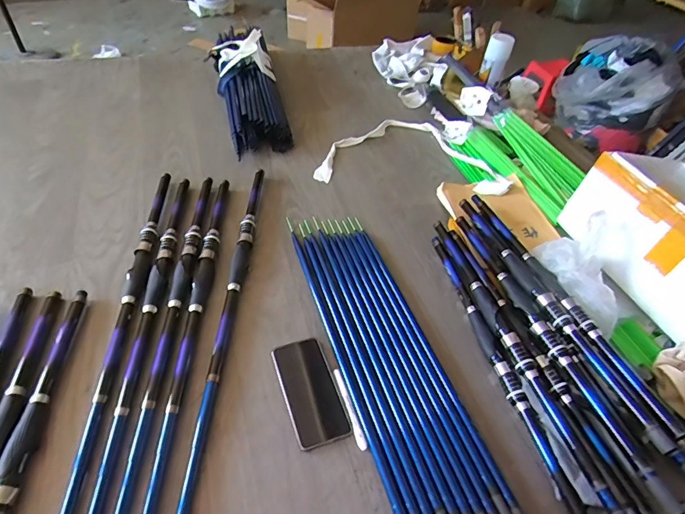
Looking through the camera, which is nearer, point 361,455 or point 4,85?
point 361,455

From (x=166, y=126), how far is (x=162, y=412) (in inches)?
30.40

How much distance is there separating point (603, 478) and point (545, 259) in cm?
35.0

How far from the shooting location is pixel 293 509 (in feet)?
1.77

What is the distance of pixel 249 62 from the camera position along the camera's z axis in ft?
3.91

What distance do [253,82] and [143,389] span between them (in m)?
0.85

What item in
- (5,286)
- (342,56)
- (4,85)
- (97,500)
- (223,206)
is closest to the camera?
(97,500)

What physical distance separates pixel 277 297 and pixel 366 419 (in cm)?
25.9

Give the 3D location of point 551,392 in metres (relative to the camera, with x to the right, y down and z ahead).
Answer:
(0.304, 0.197, 0.635)

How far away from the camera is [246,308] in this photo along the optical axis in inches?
28.74

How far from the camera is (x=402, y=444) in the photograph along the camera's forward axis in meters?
0.59

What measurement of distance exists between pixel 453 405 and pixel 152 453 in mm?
414

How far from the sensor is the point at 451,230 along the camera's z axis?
0.88 meters

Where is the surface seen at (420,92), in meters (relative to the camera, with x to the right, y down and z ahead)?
(0.233, -0.492, 1.307)

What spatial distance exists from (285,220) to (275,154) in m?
0.23

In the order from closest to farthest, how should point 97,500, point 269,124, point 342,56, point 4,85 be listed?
point 97,500 < point 269,124 < point 4,85 < point 342,56

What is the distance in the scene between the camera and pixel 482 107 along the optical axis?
1184 millimetres

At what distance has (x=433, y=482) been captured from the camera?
1.845 ft

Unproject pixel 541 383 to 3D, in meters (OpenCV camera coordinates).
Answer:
(0.290, 0.185, 0.636)

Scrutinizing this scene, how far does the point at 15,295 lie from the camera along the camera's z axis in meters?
0.71

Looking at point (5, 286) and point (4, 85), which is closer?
point (5, 286)

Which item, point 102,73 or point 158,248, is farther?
point 102,73

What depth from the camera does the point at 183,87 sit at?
48.79 inches
